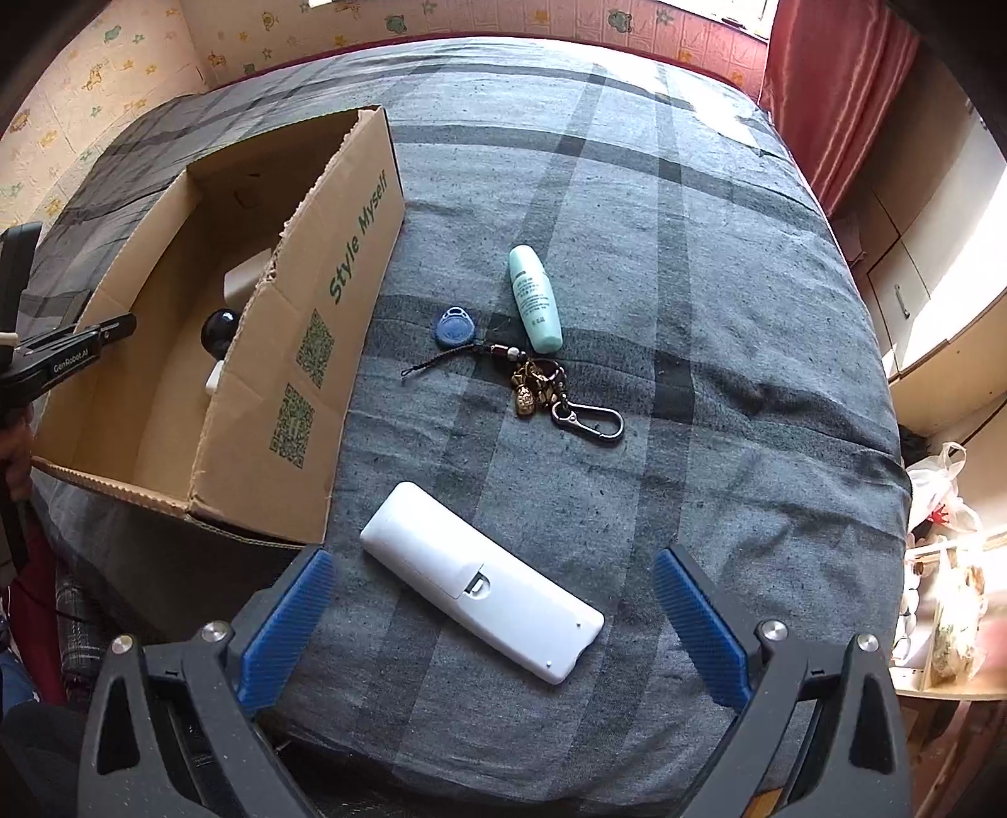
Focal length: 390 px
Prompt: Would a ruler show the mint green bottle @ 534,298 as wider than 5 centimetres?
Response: No.

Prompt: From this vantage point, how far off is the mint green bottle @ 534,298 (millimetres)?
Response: Around 235 millimetres.

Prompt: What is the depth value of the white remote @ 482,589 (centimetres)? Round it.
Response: Around 18 centimetres.

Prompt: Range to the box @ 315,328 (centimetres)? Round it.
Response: Around 18 centimetres.

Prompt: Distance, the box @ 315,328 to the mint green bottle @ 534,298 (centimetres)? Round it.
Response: Around 13 centimetres.

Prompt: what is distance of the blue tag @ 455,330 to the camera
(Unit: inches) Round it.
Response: Around 10 inches.

